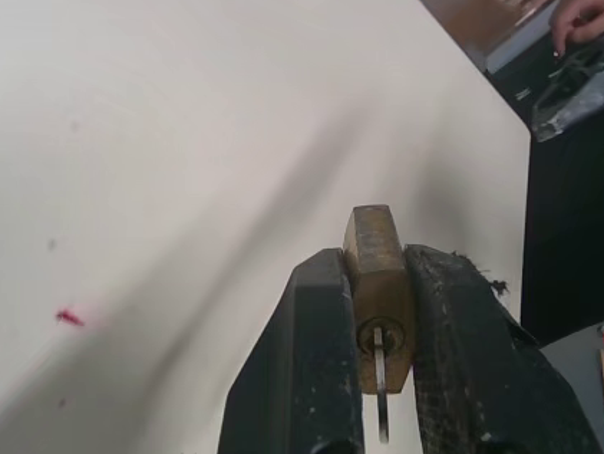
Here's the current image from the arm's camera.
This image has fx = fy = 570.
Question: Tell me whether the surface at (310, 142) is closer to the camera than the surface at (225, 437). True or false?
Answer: false

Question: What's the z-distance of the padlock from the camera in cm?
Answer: The camera is 9.0 cm from the padlock.

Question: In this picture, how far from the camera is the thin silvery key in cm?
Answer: Roughly 8.7 cm from the viewpoint.

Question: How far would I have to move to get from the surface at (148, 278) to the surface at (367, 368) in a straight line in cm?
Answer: Looks like 9.7 cm.

